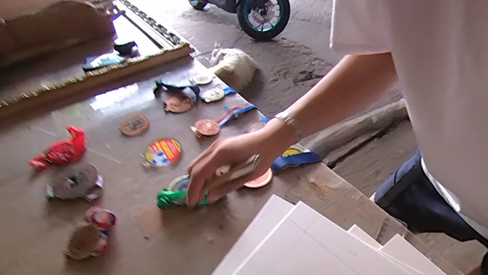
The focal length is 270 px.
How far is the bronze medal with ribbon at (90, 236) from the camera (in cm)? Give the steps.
Endpoints: (99, 206), (76, 260)
Actual size ~ 8.7 cm
Size in the image = sqrt((99 - 76)**2 + (260 - 206)**2) = 59 px
Depth = focal length * actual size / size in the image = 270 * 8.7 / 59 = 39.8 cm
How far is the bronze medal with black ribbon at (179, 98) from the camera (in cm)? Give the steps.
Endpoints: (153, 92), (199, 92)
Actual size ~ 11.7 cm
Size in the image = 199 - 153 = 46 px
Depth = focal length * actual size / size in the image = 270 * 11.7 / 46 = 68.7 cm
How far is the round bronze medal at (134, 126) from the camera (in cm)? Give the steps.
Endpoints: (120, 125), (149, 125)
Actual size ~ 6.6 cm
Size in the image = 149 - 120 = 29 px
Depth = focal length * actual size / size in the image = 270 * 6.6 / 29 = 61.4 cm
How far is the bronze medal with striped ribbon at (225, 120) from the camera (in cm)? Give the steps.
Endpoints: (195, 133), (251, 104)
Actual size ~ 14.1 cm
Size in the image = sqrt((251 - 195)**2 + (133 - 104)**2) = 63 px
Depth = focal length * actual size / size in the image = 270 * 14.1 / 63 = 60.4 cm
